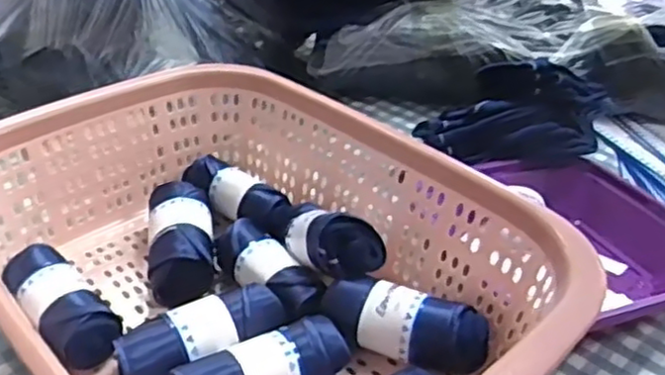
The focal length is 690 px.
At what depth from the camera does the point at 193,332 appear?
405mm

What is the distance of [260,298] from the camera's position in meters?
0.43

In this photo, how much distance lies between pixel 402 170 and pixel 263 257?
0.365 feet

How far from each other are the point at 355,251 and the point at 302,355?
76 millimetres

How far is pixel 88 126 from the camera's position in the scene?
1.687 feet

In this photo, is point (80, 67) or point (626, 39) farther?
point (626, 39)

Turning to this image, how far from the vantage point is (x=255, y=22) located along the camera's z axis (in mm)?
699

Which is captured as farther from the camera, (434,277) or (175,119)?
(175,119)

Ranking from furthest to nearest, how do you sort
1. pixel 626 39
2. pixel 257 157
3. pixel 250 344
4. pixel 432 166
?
pixel 626 39 > pixel 257 157 > pixel 432 166 > pixel 250 344

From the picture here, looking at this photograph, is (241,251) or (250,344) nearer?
(250,344)

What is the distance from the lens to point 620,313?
1.619 ft

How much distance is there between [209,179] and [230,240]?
0.245 ft

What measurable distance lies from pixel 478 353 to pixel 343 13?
409 millimetres

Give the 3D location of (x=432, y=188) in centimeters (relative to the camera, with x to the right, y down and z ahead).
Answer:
(6.6, 0.0, 45.7)

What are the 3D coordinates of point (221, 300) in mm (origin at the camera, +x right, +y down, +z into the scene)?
(-68, 69, 423)

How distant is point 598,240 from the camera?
56.7 centimetres

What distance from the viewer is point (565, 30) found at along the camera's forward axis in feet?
2.40

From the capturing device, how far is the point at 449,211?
0.45m

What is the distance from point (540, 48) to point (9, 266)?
53.6cm

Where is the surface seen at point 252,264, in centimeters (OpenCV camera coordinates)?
(-5.4, 5.1, 46.1)

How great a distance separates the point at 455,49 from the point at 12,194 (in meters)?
0.44

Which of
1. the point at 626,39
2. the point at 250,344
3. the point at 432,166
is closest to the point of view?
the point at 250,344

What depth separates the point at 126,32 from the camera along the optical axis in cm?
60.1
